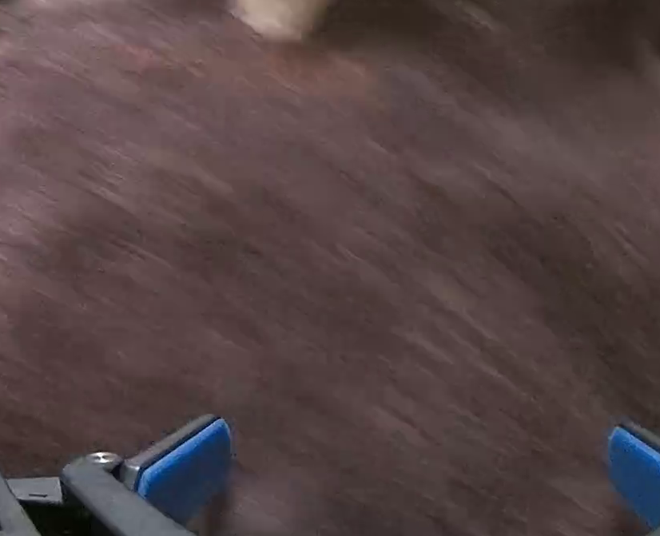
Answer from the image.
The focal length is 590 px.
[INFO] camera range to point (x=137, y=315): 19 cm
[INFO] front-most of point (x=630, y=204), point (x=468, y=91): point (x=630, y=204)
[INFO] point (x=459, y=289) vs point (x=561, y=16) nearer: point (x=459, y=289)
[INFO] point (x=411, y=180) observed depth: 22 cm
[INFO] distance camera to point (x=358, y=533): 14 cm
[INFO] 3D distance between point (x=137, y=315) and point (x=561, y=16): 23 cm
